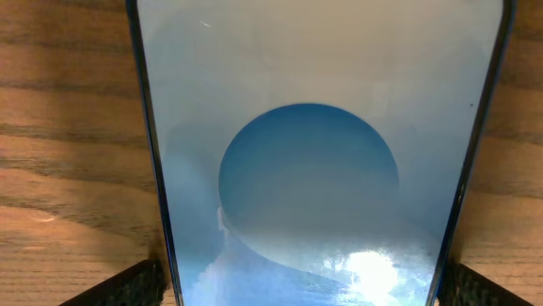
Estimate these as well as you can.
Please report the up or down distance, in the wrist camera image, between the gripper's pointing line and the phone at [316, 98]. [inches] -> up by 2.3
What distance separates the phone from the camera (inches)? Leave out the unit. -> 2.5
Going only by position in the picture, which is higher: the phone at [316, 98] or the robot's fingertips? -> the phone at [316, 98]
